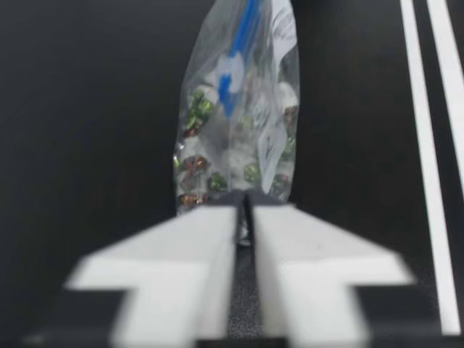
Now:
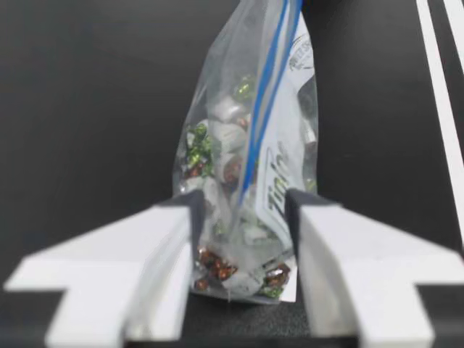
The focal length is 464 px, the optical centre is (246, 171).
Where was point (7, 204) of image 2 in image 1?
[21, 156]
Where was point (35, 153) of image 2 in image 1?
[45, 112]
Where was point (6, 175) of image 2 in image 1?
[19, 131]
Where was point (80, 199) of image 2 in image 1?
[87, 154]
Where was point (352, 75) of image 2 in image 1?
[337, 49]
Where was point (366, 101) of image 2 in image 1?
[348, 74]
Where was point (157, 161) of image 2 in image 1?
[157, 122]
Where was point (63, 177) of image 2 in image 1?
[71, 134]
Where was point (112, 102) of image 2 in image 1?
[114, 67]
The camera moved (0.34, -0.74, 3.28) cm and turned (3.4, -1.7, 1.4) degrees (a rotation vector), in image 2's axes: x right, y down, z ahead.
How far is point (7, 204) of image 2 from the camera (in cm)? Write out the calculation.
Same point in image 1: (21, 156)
Lens distortion: small
Without the rotation = (21, 156) rotated by (-3.4, 1.7, -1.4) degrees = (38, 189)
Shift in x = 38 - 7 = 31 px
Pixels from centre = 38 - 246 = -208 px
Depth = (focal length × move right - pixels from centre × move ahead) / shift = (464 × 0.34 - (-208) × 3.28) / 31 = (157.76 - (-682.24)) / 31 = 840 / 31 = 27.1 cm
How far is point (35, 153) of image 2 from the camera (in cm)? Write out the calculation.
Same point in image 1: (45, 112)
Lens distortion: small
Without the rotation = (45, 112) rotated by (-3.4, 1.7, -1.4) degrees = (61, 145)
Shift in x = 61 - 35 = 26 px
Pixels from centre = 61 - 246 = -185 px
Depth = (focal length × move right - pixels from centre × move ahead) / shift = (464 × 0.34 - (-185) × 3.28) / 26 = (157.76 - (-606.8)) / 26 = 764.56 / 26 = 29.4 cm
